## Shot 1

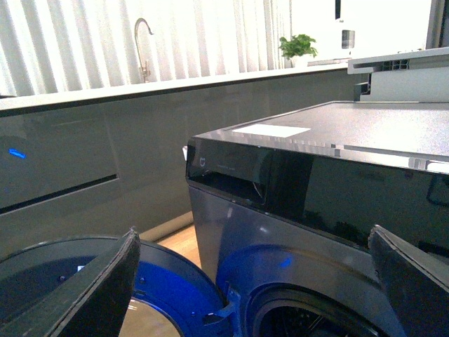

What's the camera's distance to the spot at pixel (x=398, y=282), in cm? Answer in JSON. {"value_cm": 8.5}
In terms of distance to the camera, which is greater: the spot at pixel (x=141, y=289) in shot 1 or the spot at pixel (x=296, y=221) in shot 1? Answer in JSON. {"value": "spot at pixel (x=141, y=289) in shot 1"}
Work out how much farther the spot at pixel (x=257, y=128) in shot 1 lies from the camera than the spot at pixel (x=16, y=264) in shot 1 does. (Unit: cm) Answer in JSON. {"value_cm": 17.0}
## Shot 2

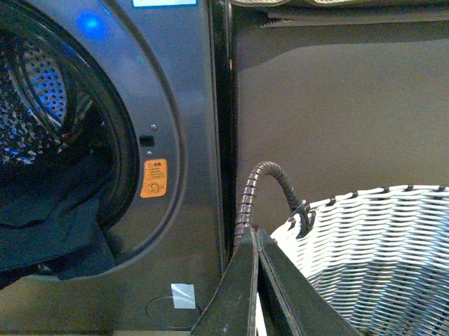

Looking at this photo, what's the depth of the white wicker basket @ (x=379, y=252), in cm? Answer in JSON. {"value_cm": 38.8}
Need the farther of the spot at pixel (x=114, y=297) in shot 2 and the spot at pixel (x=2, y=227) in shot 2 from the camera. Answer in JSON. {"value": "spot at pixel (x=114, y=297) in shot 2"}
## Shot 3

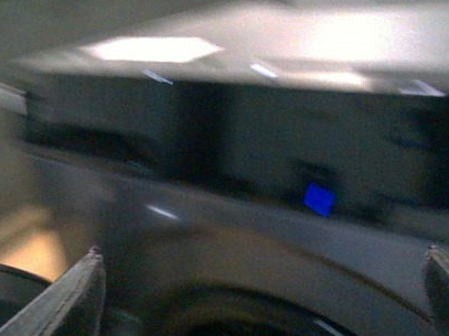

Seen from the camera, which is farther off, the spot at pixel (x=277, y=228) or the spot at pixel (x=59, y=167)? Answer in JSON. {"value": "spot at pixel (x=59, y=167)"}
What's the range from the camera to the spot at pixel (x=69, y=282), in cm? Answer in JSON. {"value_cm": 8.6}
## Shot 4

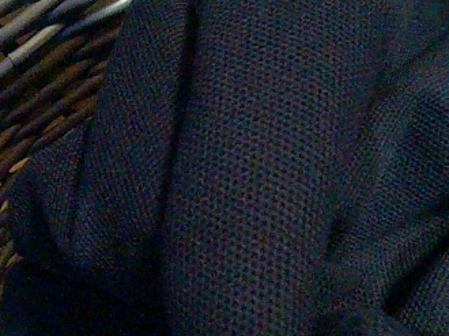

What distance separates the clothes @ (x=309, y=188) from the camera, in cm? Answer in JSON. {"value_cm": 6.9}
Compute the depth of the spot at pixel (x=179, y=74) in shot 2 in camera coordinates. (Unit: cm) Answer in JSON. {"value_cm": 30.6}
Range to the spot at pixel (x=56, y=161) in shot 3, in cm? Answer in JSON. {"value_cm": 44.6}
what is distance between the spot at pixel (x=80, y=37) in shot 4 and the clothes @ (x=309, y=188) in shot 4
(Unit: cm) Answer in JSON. {"value_cm": 9.1}
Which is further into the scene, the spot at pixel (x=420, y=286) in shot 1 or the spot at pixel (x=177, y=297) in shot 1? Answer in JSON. {"value": "spot at pixel (x=177, y=297) in shot 1"}
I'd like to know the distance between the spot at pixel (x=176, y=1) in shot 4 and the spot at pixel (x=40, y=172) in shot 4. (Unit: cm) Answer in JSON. {"value_cm": 3.5}
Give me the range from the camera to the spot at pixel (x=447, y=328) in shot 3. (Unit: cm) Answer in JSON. {"value_cm": 9.2}
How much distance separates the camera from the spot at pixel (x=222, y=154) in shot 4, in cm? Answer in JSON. {"value_cm": 6.7}
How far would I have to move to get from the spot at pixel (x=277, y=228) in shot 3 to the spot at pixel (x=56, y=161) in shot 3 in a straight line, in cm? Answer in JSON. {"value_cm": 24.3}
